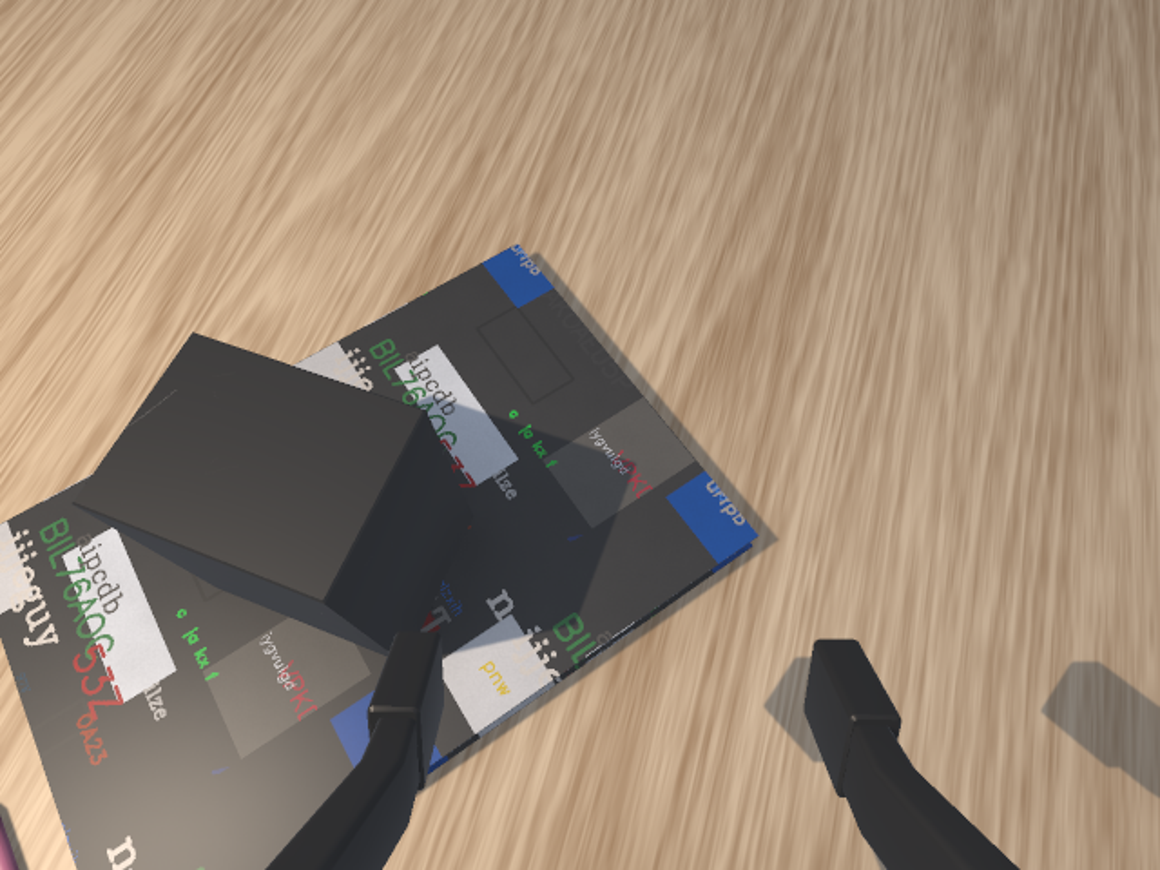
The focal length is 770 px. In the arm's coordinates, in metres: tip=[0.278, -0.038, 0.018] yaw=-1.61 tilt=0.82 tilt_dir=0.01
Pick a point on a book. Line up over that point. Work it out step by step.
Book: pixel (278, 702)
Going straight down, the gripper lands at: (617, 732)
Error right in the picture: about -0.102 m
Error up in the picture: about 0.006 m
Picture right, in the arm's axes = (cos(yaw), sin(yaw)) = (cos(-1.61), sin(-1.61)) = (-0.039, -0.999)
Picture up, in the arm's axes = (-sin(yaw), cos(yaw)) = (0.999, -0.039)
Move = error right * picture right + error up * picture up = -0.102 * (-0.039, -0.999) + 0.006 * (0.999, -0.039) = (0.010, 0.102) m
New position = tip + move = (0.278, -0.038) + (0.010, 0.102) = (0.288, 0.064) m
Distance to move = sqrt(0.010^2 + 0.102^2) = 0.102 m
Lined up before moving (within 0.02 m)? 0.102 >= 0.02, so no
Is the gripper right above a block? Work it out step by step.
Block: pixel (287, 492)
Going straight down, the gripper lands at: (617, 732)
Error right in the picture: about -0.078 m
Error up in the picture: about 0.044 m
Picture right, in the arm's axes = (cos(yaw), sin(yaw)) = (cos(-1.61), sin(-1.61)) = (-0.039, -0.999)
Picture up, in the arm's axes = (-sin(yaw), cos(yaw)) = (0.999, -0.039)
Move = error right * picture right + error up * picture up = -0.078 * (-0.039, -0.999) + 0.044 * (0.999, -0.039) = (0.047, 0.076) m
New position = tip + move = (0.278, -0.038) + (0.047, 0.076) = (0.325, 0.038) m
Distance to move = sqrt(0.047^2 + 0.076^2) = 0.089 m
Lined up (within 0.02 m)? 0.089 >= 0.02, so no
